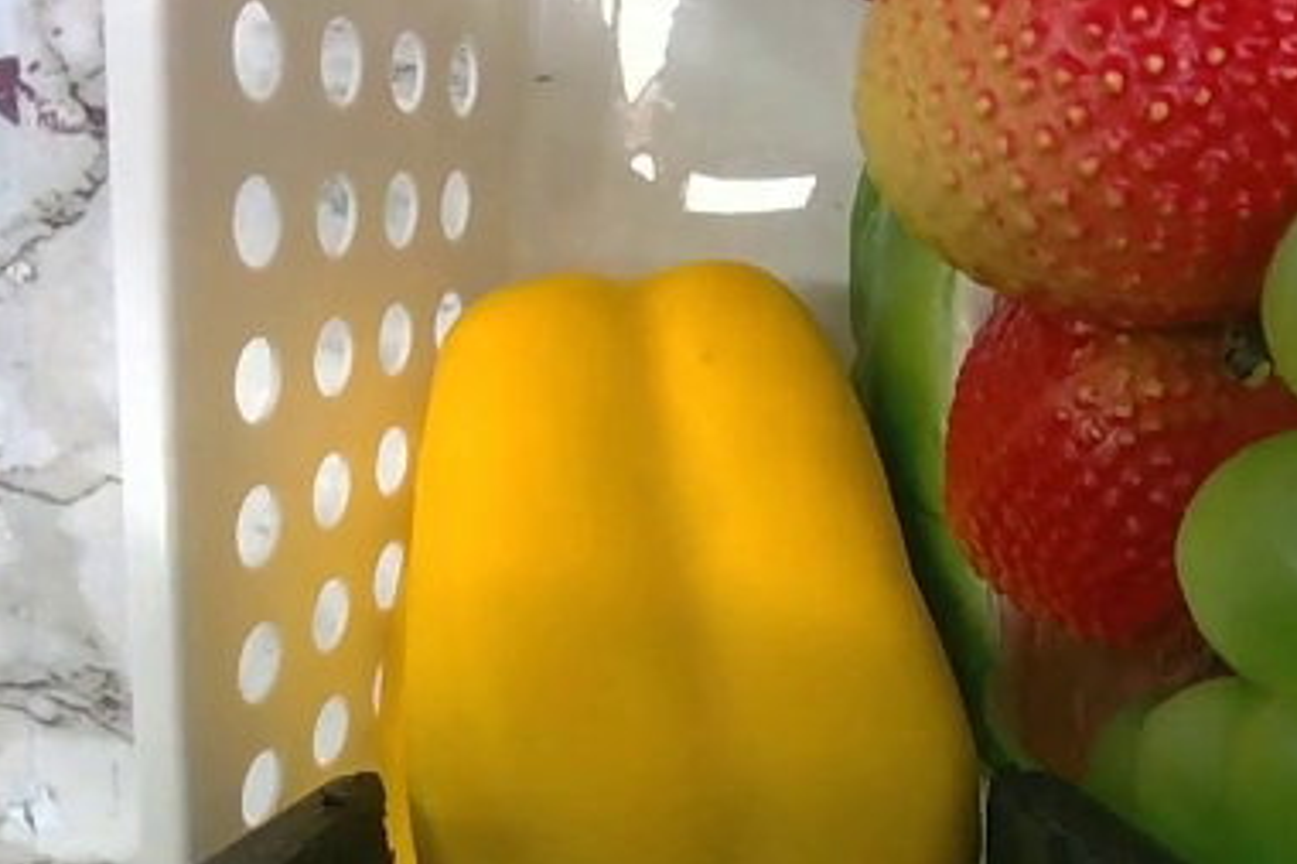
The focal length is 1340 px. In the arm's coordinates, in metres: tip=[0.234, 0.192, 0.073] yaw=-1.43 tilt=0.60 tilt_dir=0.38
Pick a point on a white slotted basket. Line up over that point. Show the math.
White slotted basket: pixel (442, 49)
Going straight down, the gripper lands at: (692, 806)
Offset right in the picture ≈ -0.033 m
Offset up in the picture ≈ 0.082 m
Picture right, in the arm's axes = (cos(yaw), sin(yaw)) = (cos(-1.43), sin(-1.43)) = (0.140, -0.990)
Picture up, in the arm's axes = (-sin(yaw), cos(yaw)) = (0.990, 0.140)
Move = offset right * picture right + offset up * picture up = -0.033 * (0.140, -0.990) + 0.082 * (0.990, 0.140) = (0.077, 0.044) m
Goal = tip + move = (0.234, 0.192) + (0.077, 0.044) = (0.311, 0.236) m
Distance to move = sqrt(0.077^2 + 0.044^2) = 0.089 m
Lined up before the move (within 0.02 m)? 0.089 >= 0.02, so no
